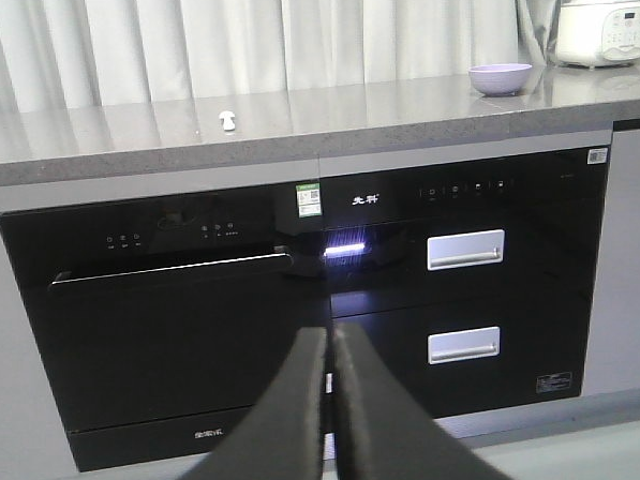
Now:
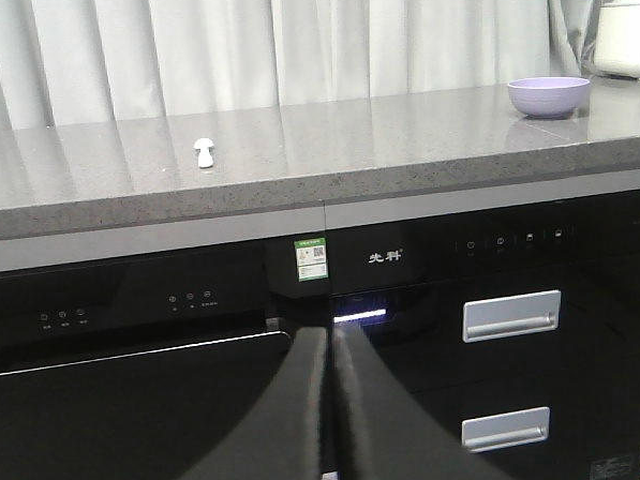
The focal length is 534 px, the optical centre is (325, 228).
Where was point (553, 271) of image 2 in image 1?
[498, 215]
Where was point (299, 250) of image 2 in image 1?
[299, 192]
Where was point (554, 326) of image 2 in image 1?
[500, 259]
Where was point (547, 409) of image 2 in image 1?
[497, 329]
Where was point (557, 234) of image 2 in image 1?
[500, 184]
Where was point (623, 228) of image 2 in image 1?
[552, 181]
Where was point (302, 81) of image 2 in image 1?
[307, 70]
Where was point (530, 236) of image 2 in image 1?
[478, 185]
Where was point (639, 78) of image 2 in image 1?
[590, 67]
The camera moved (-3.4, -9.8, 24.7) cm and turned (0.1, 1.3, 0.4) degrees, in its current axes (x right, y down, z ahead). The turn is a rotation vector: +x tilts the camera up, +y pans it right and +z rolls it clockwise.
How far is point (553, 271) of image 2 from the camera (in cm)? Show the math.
Same point in image 1: (498, 215)
Lens distortion: small
Corrected for the turn = (498, 215) rotated by (-0.1, -1.3, -0.4) degrees = (485, 215)
Shift in x = 485 - 553 = -68 px
Pixels from centre = 485 - 325 = 160 px
Depth = (focal length * move right - pixels from centre * move ahead) / shift = (534 * (-3.4) - 160 * 24.7) / (-68) = (-1815.6 - 3952) / (-68) = -5767.6 / (-68) = 84.8 cm
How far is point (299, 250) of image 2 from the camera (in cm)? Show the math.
Same point in image 1: (299, 192)
Lens distortion: small
Corrected for the turn = (299, 192) rotated by (-0.1, -1.3, -0.4) degrees = (287, 193)
Shift in y = 193 - 250 = -57 px
Pixels from centre = 193 - 228 = -35 px
Depth = (focal length * move down - pixels from centre * move ahead) / shift = (534 * (-9.8) - (-35) * 24.7) / (-57) = (-5233.2 - (-864.5)) / (-57) = -4368.7 / (-57) = 76.6 cm
